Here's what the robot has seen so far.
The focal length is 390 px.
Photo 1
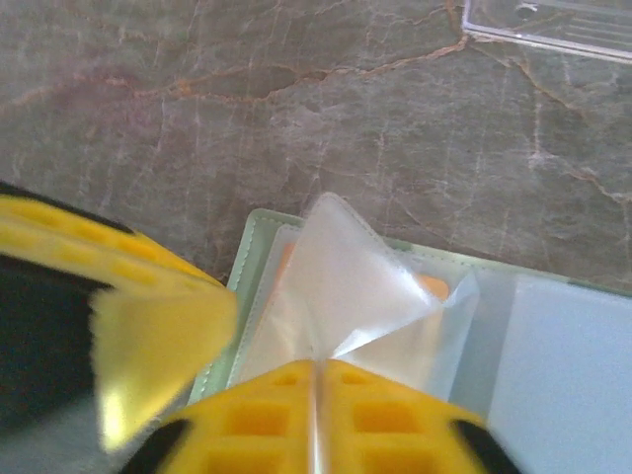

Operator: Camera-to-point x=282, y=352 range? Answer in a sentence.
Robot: The camera depth at point x=282, y=352 is 12.9 centimetres.
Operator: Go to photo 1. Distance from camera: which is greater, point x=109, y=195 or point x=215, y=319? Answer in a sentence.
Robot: Of point x=109, y=195 and point x=215, y=319, the more distant from the viewpoint is point x=109, y=195.
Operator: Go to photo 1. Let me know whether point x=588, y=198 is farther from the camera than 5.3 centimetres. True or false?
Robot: true
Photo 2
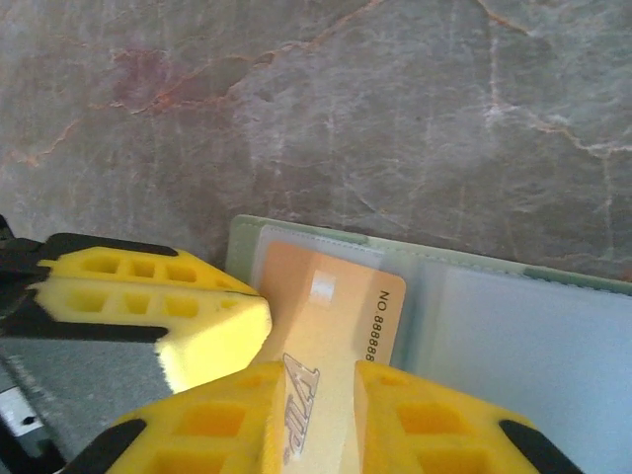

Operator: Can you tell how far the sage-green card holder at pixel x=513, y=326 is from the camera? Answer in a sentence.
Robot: Measured from the camera, the sage-green card holder at pixel x=513, y=326 is 9.3 centimetres away.
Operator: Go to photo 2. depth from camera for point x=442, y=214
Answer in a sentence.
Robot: The camera is separated from point x=442, y=214 by 10.7 centimetres.
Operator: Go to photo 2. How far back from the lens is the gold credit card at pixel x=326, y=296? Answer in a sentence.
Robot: In camera coordinates, the gold credit card at pixel x=326, y=296 has a depth of 12.5 centimetres.
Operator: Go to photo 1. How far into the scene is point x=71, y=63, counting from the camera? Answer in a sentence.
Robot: The estimated depth of point x=71, y=63 from the camera is 20.8 centimetres.
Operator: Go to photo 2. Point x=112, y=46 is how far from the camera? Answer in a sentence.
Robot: The camera is separated from point x=112, y=46 by 21.2 centimetres.
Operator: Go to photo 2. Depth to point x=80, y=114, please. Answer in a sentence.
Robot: Looking through the camera, point x=80, y=114 is about 23.2 centimetres away.
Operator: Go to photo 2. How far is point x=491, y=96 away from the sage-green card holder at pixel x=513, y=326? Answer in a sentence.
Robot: A straight line from point x=491, y=96 to the sage-green card holder at pixel x=513, y=326 would be 5.9 centimetres long.
